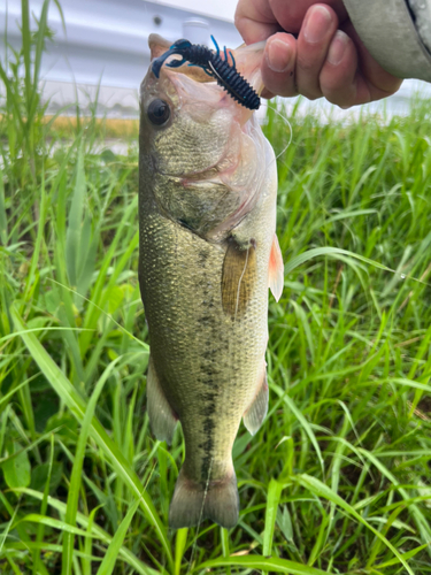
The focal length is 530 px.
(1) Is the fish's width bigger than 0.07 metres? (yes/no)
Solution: yes
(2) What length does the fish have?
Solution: The span of the fish along its longest direction is 0.303 metres.
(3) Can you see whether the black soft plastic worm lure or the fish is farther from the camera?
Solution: Of the pair the black soft plastic worm lure and the fish, the one farther out is the fish.
